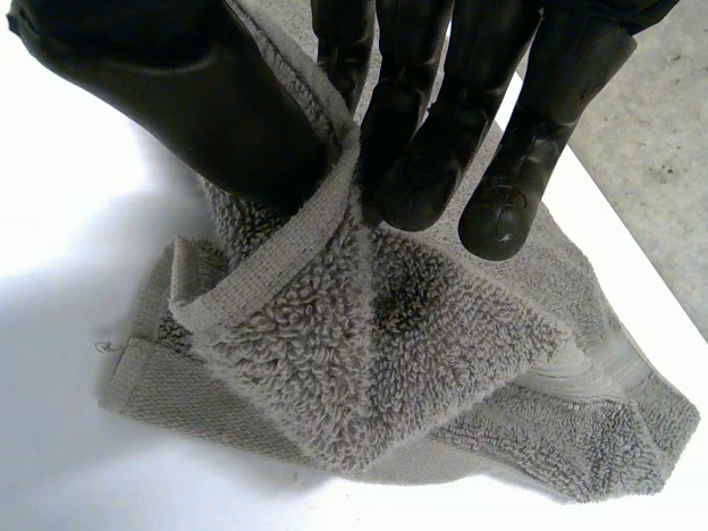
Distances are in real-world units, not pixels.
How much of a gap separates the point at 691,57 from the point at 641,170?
13.7 cm

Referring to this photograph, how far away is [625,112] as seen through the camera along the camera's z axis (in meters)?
0.582

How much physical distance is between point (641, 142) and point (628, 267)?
0.176 metres

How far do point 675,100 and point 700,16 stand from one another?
0.092 meters

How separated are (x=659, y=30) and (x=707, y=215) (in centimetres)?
23.5

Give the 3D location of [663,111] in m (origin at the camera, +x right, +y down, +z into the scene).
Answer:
(0.387, -0.193, 0.555)

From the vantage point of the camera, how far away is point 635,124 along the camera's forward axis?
22.68 inches

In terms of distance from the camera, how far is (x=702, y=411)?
17.13 inches

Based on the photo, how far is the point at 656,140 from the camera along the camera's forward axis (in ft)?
1.851

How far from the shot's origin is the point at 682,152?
1.801 feet

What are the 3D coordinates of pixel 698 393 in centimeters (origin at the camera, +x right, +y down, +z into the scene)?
(35.3, 13.1, 45.7)

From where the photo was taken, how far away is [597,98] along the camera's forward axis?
601 millimetres

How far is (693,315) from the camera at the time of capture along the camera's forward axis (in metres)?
0.567

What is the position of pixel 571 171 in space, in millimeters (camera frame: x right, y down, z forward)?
(284, -122, 582)

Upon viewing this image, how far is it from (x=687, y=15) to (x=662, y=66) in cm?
5.6

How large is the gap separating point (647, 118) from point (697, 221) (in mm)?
144

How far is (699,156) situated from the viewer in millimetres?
539

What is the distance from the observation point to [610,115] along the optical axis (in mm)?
593
